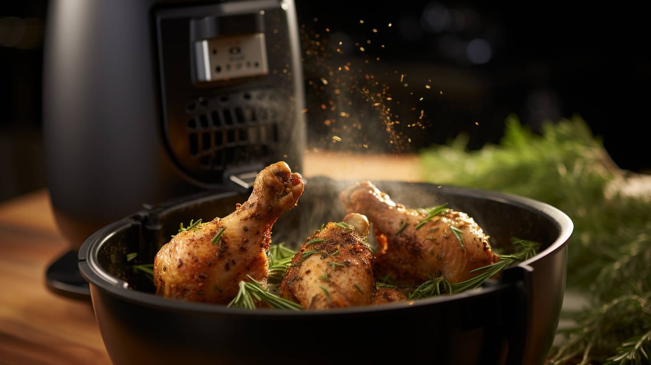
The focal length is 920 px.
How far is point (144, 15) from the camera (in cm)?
72.3
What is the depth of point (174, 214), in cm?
67.0
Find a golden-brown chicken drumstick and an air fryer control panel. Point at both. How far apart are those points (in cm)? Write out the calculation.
Golden-brown chicken drumstick: pixel (420, 244), depth ≈ 61.8 cm
Air fryer control panel: pixel (231, 57), depth ≈ 74.4 cm
Offset across the image ≈ 20.0 cm
Depth offset = 74.4 − 61.8 = 12.6 cm
Straight-line distance = √(offset across the image² + depth offset²) = √(20.0² + 12.6²) = 23.6 cm
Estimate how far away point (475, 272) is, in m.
0.606
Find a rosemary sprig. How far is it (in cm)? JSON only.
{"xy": [479, 279], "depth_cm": 59.8}
